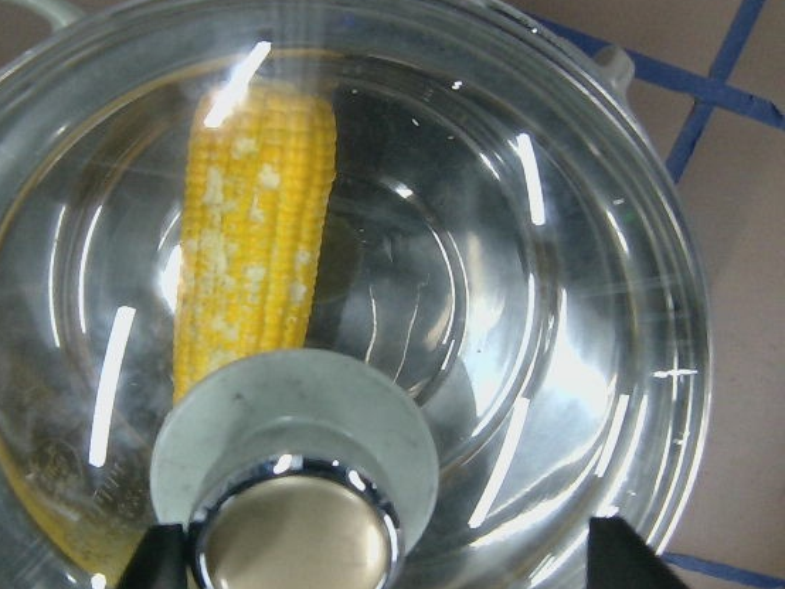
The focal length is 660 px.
Question: Which way to the knob from the tool tip, left or right?
Answer: left

